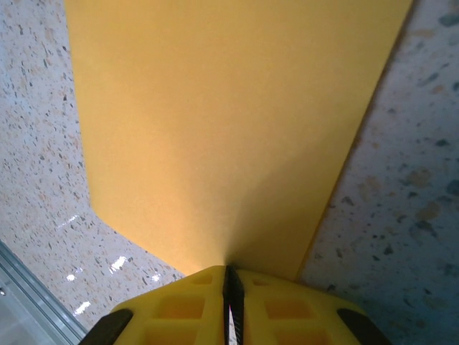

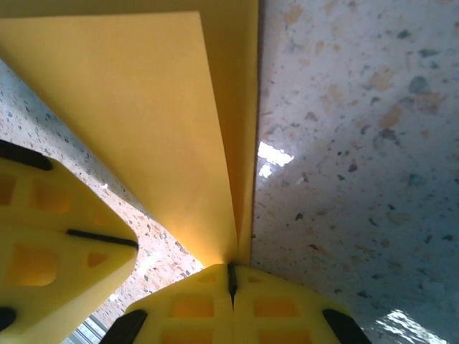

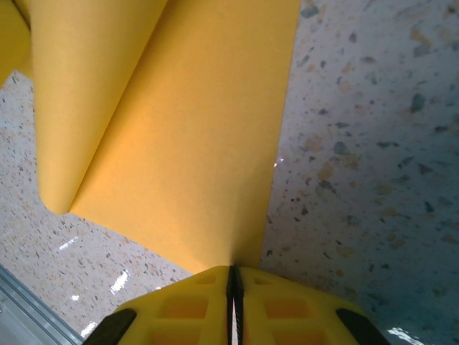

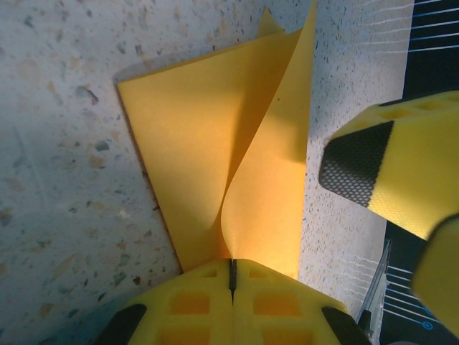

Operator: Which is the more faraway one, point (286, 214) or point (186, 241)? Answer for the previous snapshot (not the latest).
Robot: Point (186, 241) is further away.
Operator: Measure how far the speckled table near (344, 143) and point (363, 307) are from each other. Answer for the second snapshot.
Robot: 4.4 cm
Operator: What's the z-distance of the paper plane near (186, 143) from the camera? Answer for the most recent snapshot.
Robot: Its depth is about 7.5 cm.
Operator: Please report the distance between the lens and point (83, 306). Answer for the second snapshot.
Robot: The depth is 7.4 cm.
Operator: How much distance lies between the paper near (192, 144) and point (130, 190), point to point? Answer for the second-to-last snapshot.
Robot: Just about 3.9 cm.
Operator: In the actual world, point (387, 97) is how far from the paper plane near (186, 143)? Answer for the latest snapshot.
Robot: It's about 33.7 cm.
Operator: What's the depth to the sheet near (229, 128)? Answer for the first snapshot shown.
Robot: It's roughly 7.2 cm from the lens.
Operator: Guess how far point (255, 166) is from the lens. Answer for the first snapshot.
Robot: 7.2 cm from the camera.
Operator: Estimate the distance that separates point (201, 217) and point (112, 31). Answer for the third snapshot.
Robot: Somewhere around 5.7 cm.
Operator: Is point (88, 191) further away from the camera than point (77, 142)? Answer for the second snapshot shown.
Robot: no
